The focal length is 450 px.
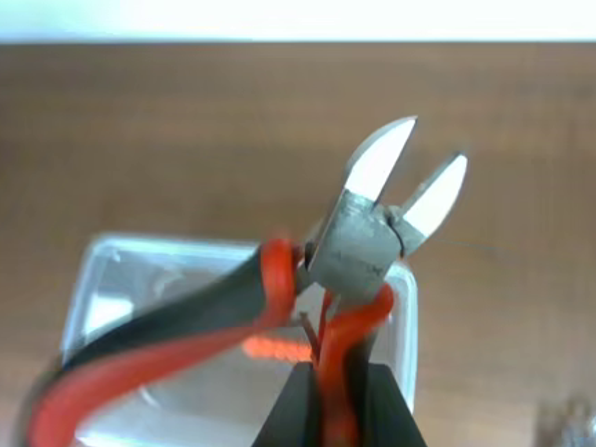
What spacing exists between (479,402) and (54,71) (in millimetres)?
687

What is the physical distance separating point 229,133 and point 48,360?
0.341 meters

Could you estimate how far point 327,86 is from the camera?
554 millimetres

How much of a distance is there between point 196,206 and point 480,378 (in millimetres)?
372

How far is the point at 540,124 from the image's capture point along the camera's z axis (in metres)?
0.485

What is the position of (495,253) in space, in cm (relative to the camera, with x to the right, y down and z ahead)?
(21.3, 3.2, 46.3)

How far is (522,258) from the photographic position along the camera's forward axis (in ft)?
1.495

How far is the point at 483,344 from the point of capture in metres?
0.445

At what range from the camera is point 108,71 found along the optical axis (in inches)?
24.86

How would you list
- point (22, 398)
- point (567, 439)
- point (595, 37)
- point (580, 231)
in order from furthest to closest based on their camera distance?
1. point (22, 398)
2. point (595, 37)
3. point (580, 231)
4. point (567, 439)

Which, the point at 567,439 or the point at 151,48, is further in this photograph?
the point at 151,48

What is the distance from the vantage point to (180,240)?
1.793 ft

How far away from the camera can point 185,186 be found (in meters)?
0.562

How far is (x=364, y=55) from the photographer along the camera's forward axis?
0.553 meters

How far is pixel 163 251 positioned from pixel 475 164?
350mm

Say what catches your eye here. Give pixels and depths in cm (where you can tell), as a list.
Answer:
- red-and-black side cutters [362, 236]
- case [585, 443]: 39.2 cm

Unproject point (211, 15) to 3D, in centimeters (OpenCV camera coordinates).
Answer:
(-10.6, -25.8, 56.3)

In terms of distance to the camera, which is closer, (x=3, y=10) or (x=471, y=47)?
(x=471, y=47)
